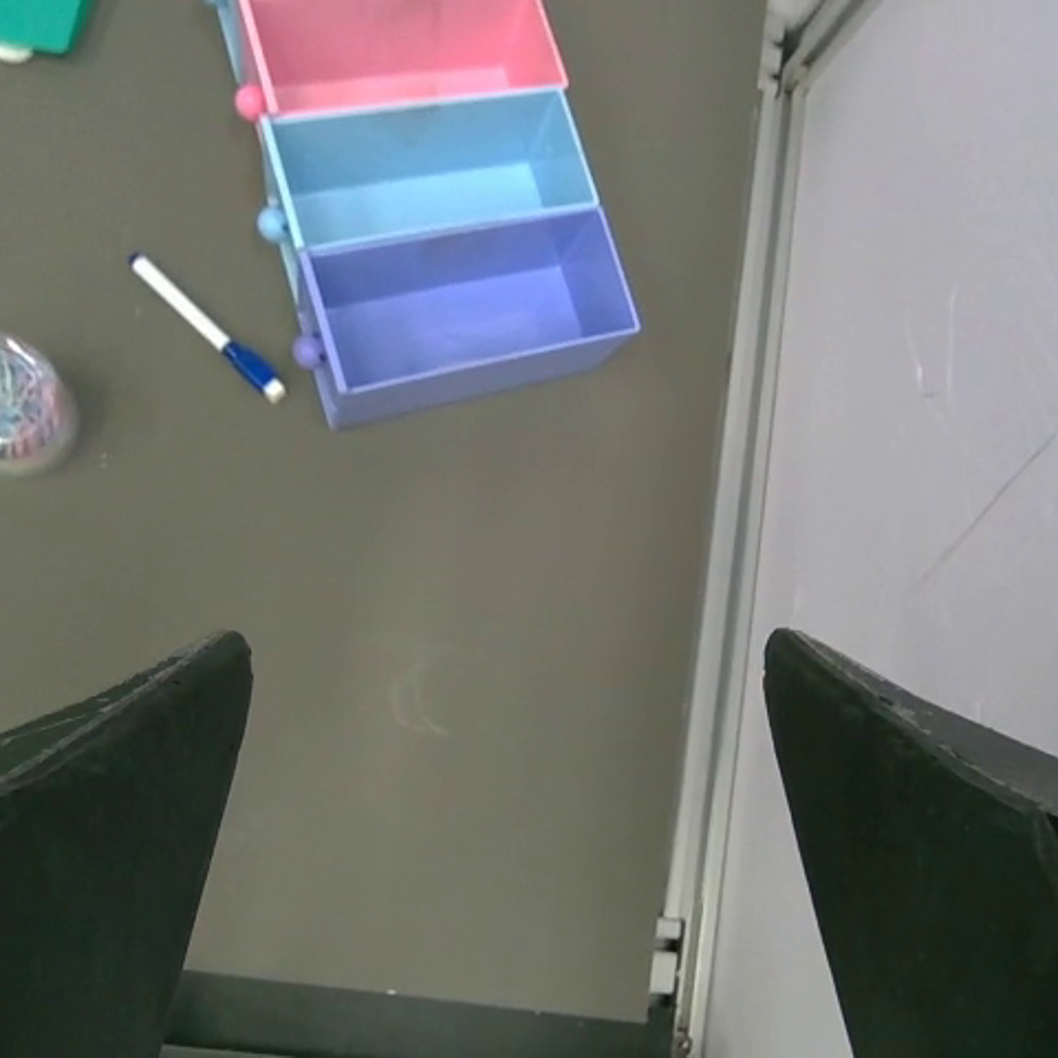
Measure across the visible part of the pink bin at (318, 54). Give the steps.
Actual size ~ 17.4 cm
Opposite edges: (246, 59), (559, 53)
Apparent size = sqrt((559 - 246)**2 + (59 - 53)**2) = 313 px
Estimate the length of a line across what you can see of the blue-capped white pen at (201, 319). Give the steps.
Actual size ~ 11.3 cm
Opposite edges: (133, 254), (281, 395)
Apparent size = sqrt((281 - 133)**2 + (395 - 254)**2) = 204 px
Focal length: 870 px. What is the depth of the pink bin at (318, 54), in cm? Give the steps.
Distance from the camera = focal length * actual size / apparent size = 870 * 17.4 / 313 = 48.4 cm
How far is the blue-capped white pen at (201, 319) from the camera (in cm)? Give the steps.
Distance from the camera = focal length * actual size / apparent size = 870 * 11.3 / 204 = 48.2 cm
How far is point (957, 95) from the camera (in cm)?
47.5
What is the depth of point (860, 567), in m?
0.473
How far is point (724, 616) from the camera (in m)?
0.556
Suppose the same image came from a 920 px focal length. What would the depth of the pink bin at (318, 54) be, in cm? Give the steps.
Distance from the camera = focal length * actual size / apparent size = 920 * 17.4 / 313 = 51.1 cm
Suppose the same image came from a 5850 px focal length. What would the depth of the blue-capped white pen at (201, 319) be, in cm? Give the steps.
Distance from the camera = focal length * actual size / apparent size = 5850 * 11.3 / 204 = 324.0 cm
